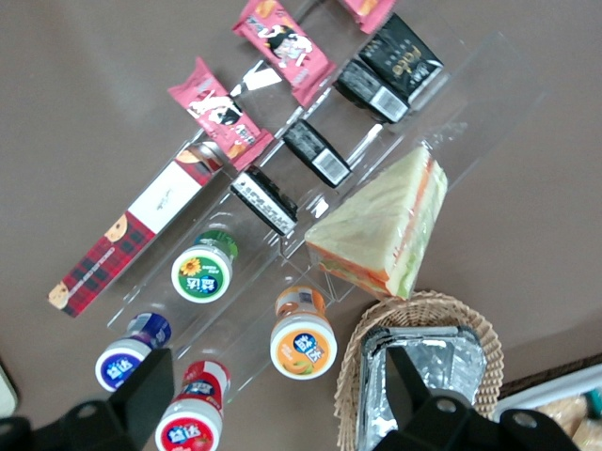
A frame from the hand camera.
how far away is the orange-lidded cup at (303,343) from the camera in this shot
Tell me briefly. 29.5 cm from the camera.
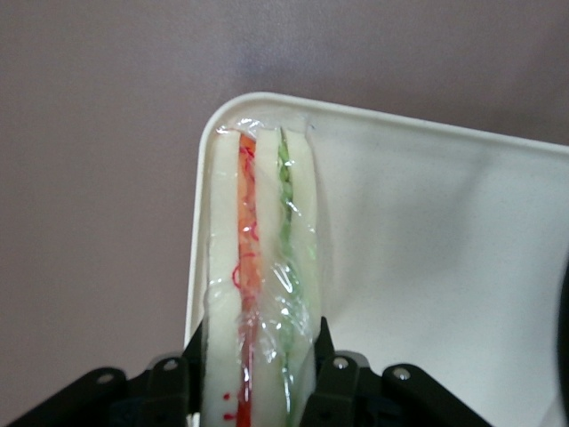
how far away is the wrapped wedge at (258,285) from the camera in this shot
Tell me briefly. 12.8 cm from the camera.
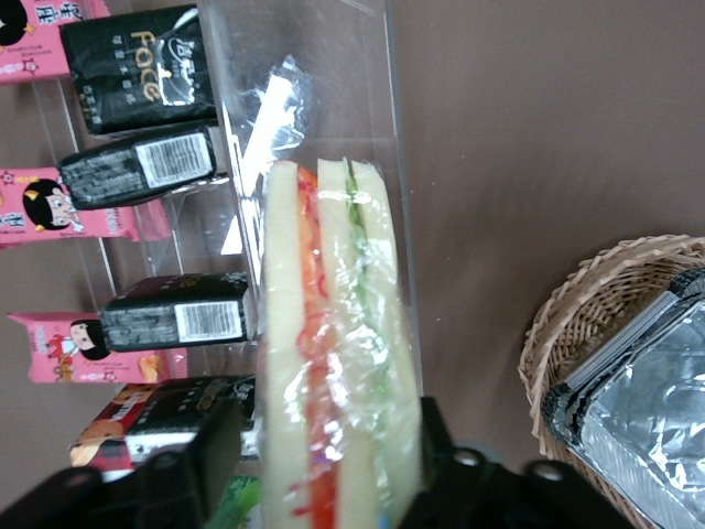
how far away is the sandwich at (336,332) from the camera in this shot
Tell me briefly. 13.8 cm from the camera.
